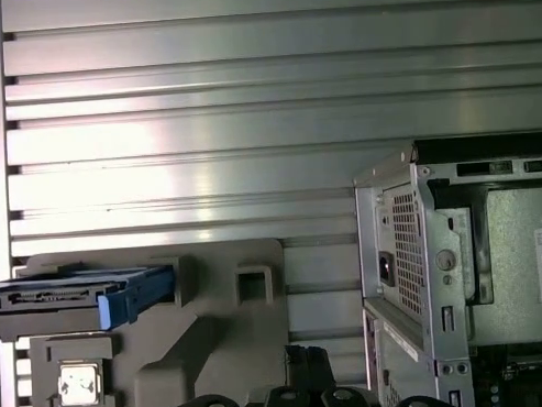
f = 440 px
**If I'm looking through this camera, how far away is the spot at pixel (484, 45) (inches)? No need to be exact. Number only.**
15

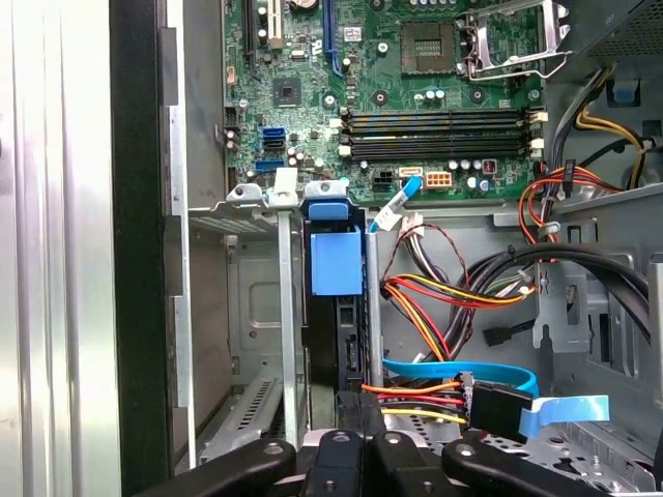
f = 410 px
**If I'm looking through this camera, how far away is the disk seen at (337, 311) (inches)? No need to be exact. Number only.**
7

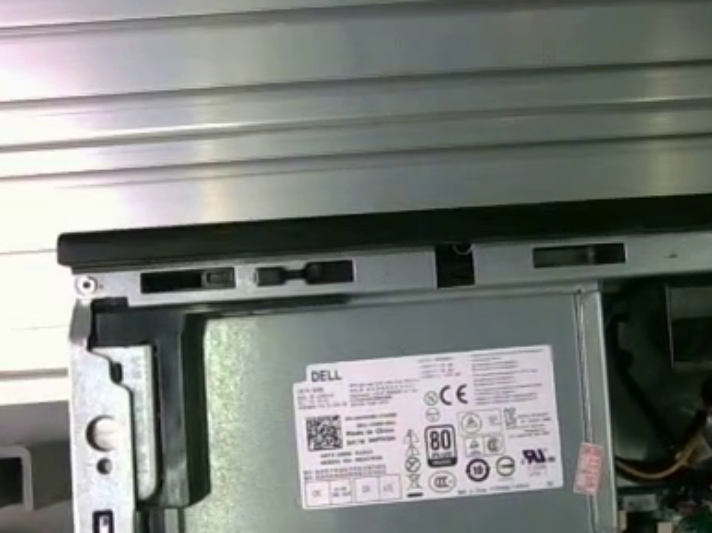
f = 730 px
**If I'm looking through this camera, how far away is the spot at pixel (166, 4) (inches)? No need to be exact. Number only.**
16

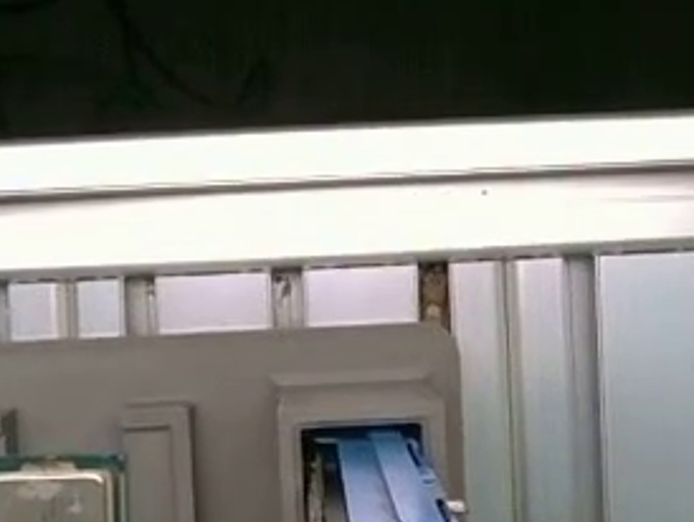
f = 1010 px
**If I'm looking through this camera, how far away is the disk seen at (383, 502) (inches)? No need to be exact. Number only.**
7

